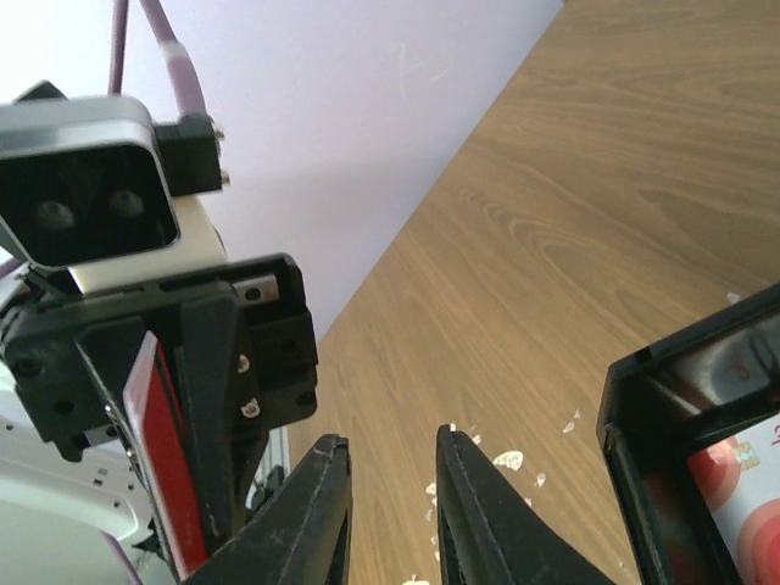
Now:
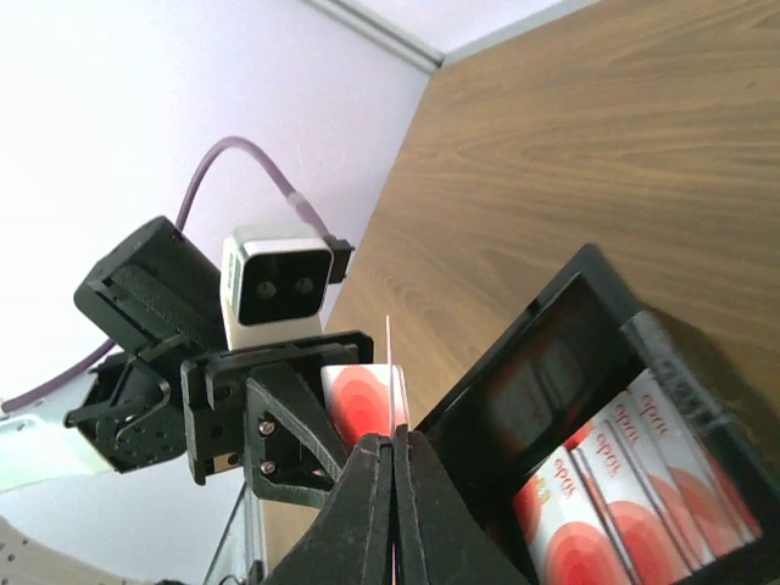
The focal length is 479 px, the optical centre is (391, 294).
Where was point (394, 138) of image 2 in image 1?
[507, 60]
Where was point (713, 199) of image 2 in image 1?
out of view
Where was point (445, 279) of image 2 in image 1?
[581, 216]
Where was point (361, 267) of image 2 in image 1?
[448, 191]
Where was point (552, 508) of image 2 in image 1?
[762, 477]
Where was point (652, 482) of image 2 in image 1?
out of view
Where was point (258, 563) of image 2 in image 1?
[280, 468]
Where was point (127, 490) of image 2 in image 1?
hidden
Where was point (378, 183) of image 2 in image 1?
[477, 106]
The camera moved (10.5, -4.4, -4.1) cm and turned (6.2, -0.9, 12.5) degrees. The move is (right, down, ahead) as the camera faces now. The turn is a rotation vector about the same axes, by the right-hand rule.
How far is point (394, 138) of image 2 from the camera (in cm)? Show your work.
In image 1: (507, 60)
Lens distortion: small
Corrected for the turn = (507, 60) rotated by (-6.2, 0.9, -12.5) degrees = (464, 101)
Parallax in x = 464 - 394 = 70 px
Pixels from centre = 464 - 391 = 73 px
Depth = (focal length · move right - pixels from centre · move ahead) / parallax = (479 · 10.5 - 73 · (-4.1)) / 70 = (5029.5 - (-299.3)) / 70 = 5328.8 / 70 = 76.1 cm
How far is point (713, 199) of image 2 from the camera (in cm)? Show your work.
In image 1: out of view, so can't triangulate
Depth by eye ≈ 23.2 cm
